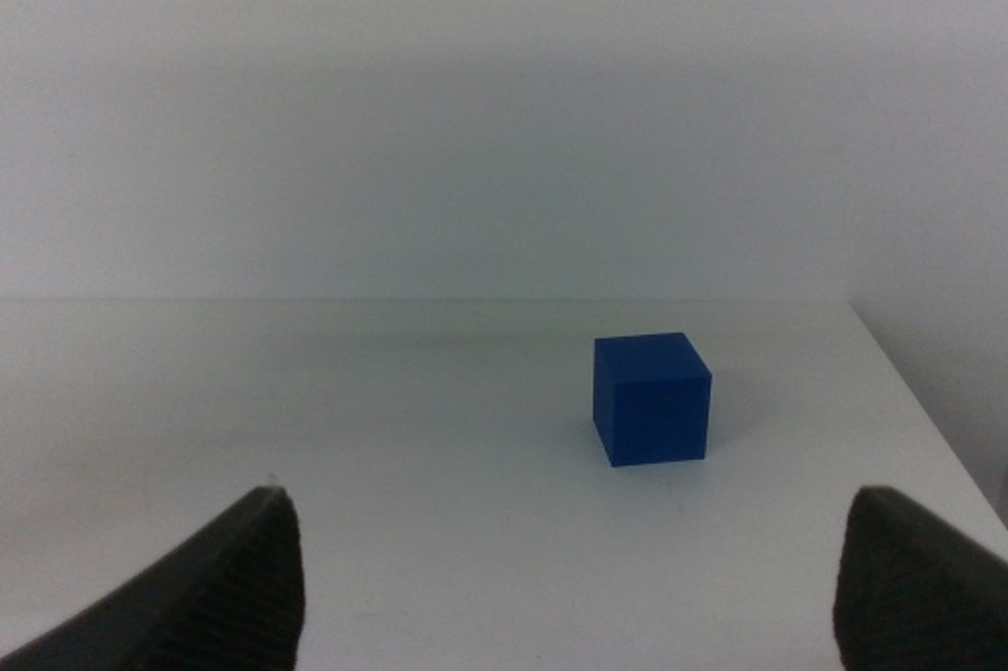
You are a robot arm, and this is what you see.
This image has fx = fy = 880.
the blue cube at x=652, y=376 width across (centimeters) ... 6.0
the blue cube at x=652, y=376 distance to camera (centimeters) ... 43.9
